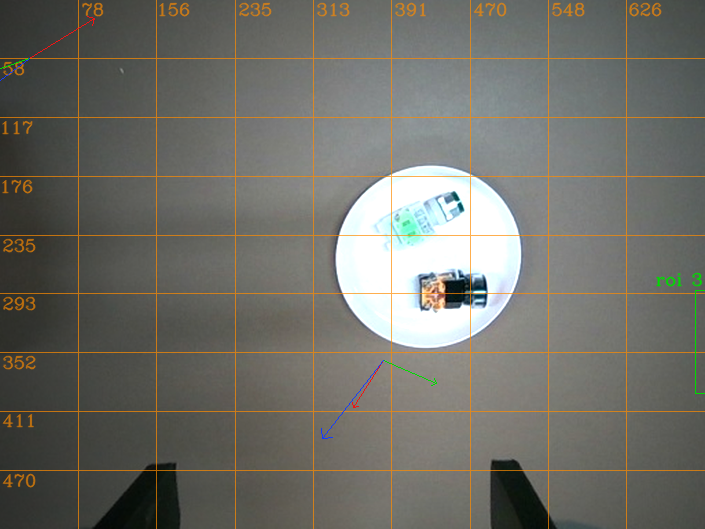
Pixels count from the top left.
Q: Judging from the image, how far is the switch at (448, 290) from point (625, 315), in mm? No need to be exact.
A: 201 mm
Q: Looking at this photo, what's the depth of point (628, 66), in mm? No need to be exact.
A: 503 mm
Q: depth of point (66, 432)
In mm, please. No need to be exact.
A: 591 mm
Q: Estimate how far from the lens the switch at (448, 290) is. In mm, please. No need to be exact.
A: 521 mm
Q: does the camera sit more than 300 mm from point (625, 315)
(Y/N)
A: Y
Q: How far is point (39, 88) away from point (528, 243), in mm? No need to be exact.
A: 502 mm
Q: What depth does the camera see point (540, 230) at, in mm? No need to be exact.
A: 536 mm
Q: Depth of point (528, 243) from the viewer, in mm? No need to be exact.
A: 540 mm
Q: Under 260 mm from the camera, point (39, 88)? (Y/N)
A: N
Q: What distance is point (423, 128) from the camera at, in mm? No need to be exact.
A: 519 mm
